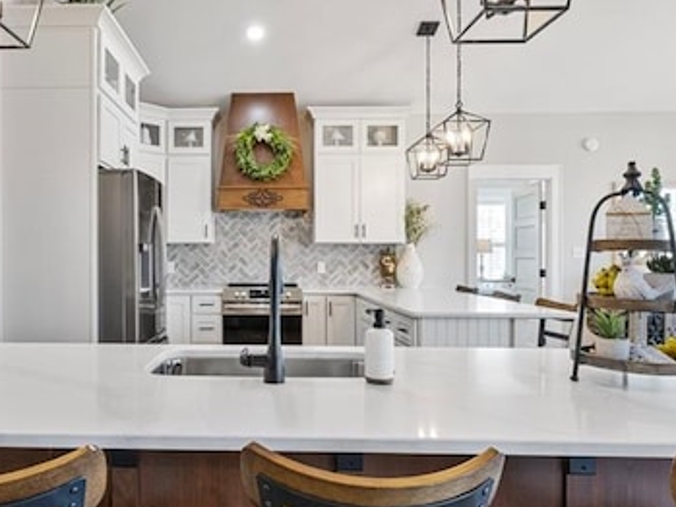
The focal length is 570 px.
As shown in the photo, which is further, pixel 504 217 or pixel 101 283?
pixel 504 217

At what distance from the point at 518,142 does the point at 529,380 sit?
16.5 ft

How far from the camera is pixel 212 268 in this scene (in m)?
5.85

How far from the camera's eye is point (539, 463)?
1.41 metres

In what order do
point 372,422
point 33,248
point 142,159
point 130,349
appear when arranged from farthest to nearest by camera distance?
point 142,159 → point 33,248 → point 130,349 → point 372,422

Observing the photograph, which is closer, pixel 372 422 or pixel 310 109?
pixel 372 422

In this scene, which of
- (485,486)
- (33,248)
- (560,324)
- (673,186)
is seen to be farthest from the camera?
(673,186)

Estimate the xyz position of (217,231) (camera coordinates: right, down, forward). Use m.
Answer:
(-1.28, -0.24, 5.85)

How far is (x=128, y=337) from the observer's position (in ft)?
10.4

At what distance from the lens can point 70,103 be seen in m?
3.08

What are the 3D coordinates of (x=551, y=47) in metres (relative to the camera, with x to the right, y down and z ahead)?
(1.81, -1.81, 5.35)

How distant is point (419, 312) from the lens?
135 inches

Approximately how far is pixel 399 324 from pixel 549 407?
253 cm

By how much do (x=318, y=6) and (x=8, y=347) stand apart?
3500 millimetres

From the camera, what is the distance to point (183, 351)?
207 centimetres

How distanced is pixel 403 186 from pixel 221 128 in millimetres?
1944

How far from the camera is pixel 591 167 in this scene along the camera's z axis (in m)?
6.49

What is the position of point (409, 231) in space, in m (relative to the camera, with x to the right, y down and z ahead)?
(0.69, -0.23, 6.06)

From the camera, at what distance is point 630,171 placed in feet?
5.48

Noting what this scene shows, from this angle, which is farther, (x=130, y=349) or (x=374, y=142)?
(x=374, y=142)

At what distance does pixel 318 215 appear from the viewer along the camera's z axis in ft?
18.8

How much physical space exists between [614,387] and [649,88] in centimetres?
539

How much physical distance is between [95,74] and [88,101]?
167mm
